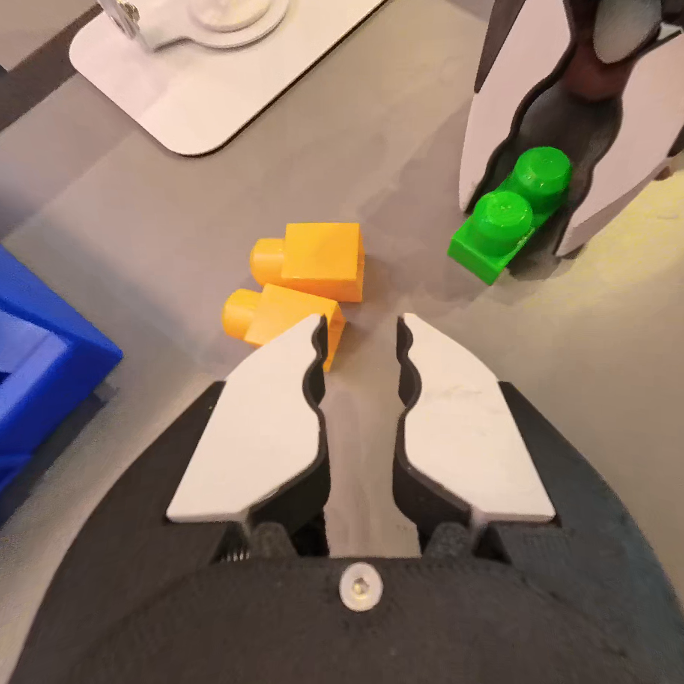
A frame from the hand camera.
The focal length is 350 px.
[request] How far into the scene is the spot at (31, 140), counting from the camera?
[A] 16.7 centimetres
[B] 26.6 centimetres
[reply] [B]
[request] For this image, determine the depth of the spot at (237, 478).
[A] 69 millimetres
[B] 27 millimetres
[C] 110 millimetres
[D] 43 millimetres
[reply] [A]
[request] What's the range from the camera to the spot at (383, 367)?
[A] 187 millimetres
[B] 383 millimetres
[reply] [A]
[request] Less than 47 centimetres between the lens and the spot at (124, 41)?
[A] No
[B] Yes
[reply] [B]
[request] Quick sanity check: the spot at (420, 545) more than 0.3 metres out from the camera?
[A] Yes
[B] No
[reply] [B]
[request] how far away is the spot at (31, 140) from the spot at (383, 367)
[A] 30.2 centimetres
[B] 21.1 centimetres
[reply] [A]
